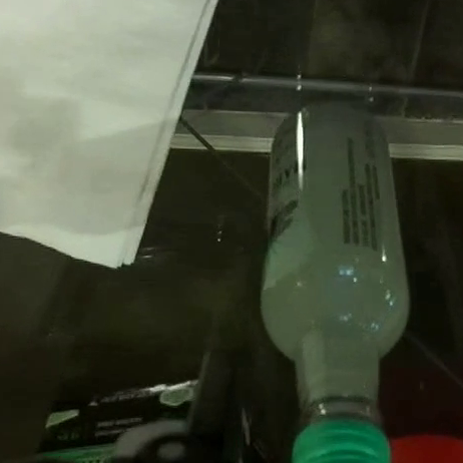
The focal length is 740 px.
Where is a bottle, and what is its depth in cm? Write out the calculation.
Pixel: (333, 296)
Opposite edges: (262, 307), (406, 317)
Apparent size = √((406 − 262)² + (317 − 307)²) = 144 px
True size ≈ 4.5 cm
Distance = focal length × true size / apparent size = 740 × 4.5 / 144 = 23.1 cm
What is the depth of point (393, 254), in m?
0.236
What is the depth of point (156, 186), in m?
0.311
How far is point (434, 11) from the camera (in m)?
0.280
